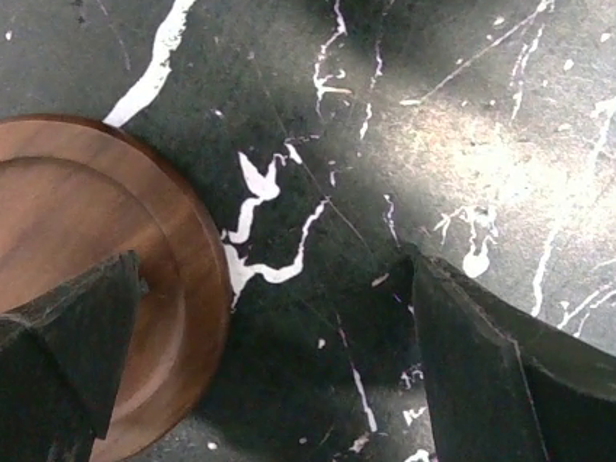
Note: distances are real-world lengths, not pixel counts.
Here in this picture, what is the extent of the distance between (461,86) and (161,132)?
7.4 cm

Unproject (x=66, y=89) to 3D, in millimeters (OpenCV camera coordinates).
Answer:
(-60, -35, 154)

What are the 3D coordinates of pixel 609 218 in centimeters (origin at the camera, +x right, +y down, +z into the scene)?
(7.4, -0.3, 15.4)

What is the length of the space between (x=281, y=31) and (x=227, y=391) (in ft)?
0.30

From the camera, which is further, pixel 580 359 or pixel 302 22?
pixel 302 22

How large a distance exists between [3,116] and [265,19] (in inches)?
2.76

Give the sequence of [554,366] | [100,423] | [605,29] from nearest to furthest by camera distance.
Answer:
[554,366] → [100,423] → [605,29]

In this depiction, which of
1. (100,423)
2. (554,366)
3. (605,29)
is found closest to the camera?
(554,366)

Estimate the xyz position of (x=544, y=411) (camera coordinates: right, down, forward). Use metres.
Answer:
(0.027, 0.021, 0.074)

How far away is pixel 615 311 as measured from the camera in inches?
6.19

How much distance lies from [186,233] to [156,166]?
0.02m

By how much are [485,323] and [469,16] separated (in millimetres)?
82

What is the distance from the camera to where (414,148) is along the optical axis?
0.15 meters

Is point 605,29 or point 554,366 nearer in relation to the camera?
point 554,366

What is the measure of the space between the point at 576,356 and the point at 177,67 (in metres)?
0.11

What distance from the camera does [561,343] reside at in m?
0.09

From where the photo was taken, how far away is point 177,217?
152 mm

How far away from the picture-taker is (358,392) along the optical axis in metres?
0.16

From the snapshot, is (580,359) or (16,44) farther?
(16,44)

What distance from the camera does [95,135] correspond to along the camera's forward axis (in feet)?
0.49

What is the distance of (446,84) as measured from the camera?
0.493 feet

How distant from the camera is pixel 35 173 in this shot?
0.499ft

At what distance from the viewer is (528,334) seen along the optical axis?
96 mm
